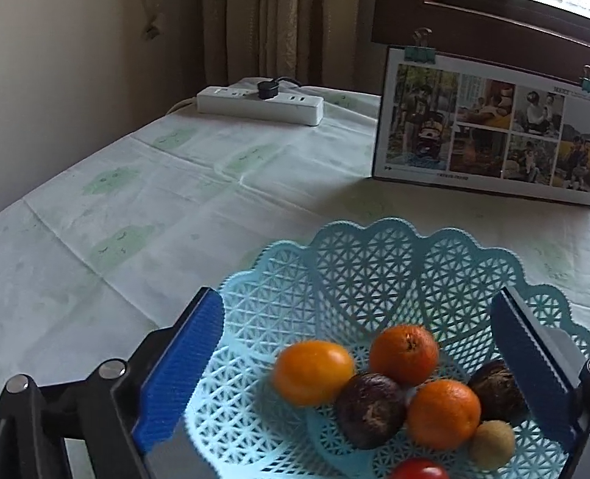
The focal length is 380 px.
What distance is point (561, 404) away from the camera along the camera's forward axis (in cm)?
6.1

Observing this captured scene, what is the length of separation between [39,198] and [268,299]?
0.32 m

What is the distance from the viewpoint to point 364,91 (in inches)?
33.76

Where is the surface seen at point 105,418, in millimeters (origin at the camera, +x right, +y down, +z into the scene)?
(-40, 37, 64)

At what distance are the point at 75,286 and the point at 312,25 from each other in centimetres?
70.9

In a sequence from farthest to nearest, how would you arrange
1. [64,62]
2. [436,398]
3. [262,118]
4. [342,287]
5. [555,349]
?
[64,62]
[262,118]
[342,287]
[436,398]
[555,349]

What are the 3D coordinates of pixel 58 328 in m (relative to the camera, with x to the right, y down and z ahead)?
(-0.180, 0.072, 0.236)

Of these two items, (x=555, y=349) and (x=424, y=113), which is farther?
(x=424, y=113)

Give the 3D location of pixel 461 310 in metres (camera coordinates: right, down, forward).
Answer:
(0.111, 0.051, 0.235)

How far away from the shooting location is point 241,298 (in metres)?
0.21

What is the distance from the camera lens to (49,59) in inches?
21.28

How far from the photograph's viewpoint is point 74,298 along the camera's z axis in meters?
0.26

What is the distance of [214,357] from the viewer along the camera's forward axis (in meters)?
0.18

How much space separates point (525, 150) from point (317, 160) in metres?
0.24

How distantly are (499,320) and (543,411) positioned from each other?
36 mm

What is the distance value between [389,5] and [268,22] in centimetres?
28.0

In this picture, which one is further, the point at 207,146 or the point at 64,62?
the point at 64,62

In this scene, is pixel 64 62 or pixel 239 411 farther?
pixel 64 62

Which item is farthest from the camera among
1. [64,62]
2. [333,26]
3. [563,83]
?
[333,26]

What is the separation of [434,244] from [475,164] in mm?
183

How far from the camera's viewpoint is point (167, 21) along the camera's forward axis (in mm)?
721

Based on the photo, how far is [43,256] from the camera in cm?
29.1

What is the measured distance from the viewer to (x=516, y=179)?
36.5cm
